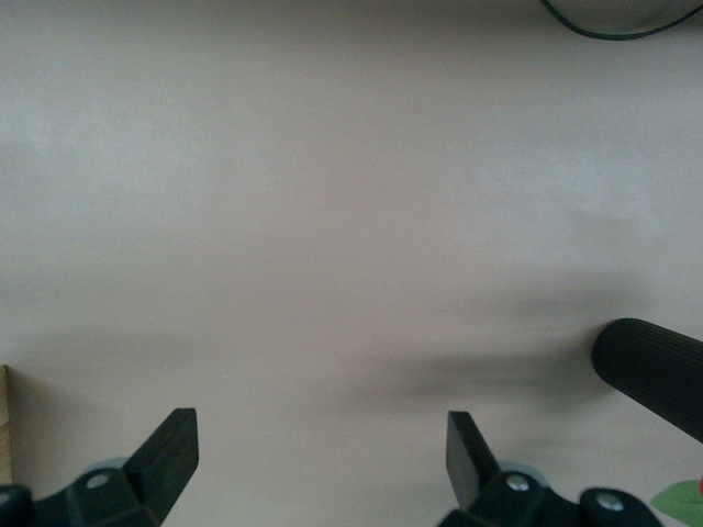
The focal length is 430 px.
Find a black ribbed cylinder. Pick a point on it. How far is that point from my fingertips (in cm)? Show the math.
Where the fingertips would meet: pixel (326, 420), depth ≈ 16.4 cm
Black ribbed cylinder: pixel (653, 374), depth ≈ 45.5 cm
Forward = object depth - fingertip depth = 45.5 - 16.4 = 29.1 cm
Right of the fingertips ≈ 33.4 cm
Down from the fingertips ≈ 5.9 cm
Distance = √(forward² + right² + down²) = √(29.1² + 33.4² + 5.9²) = 44.7 cm
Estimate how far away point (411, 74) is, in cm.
51.2
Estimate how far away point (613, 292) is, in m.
0.562
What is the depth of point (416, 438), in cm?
57.2
